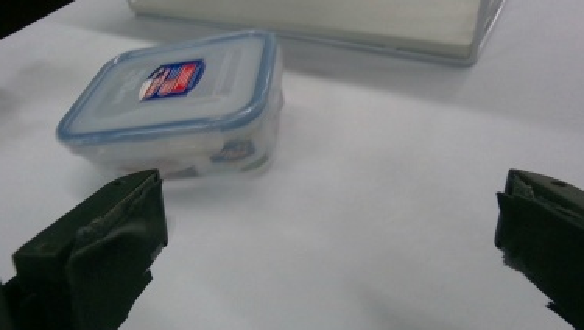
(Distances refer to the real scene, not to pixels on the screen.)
> How far is the point at column 117, row 304 to the point at column 552, row 228?
3.6 inches
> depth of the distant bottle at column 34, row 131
I don't see the distant bottle anywhere in the frame.
> For this image, determine the depth of the box at column 181, row 101.
7.3 inches
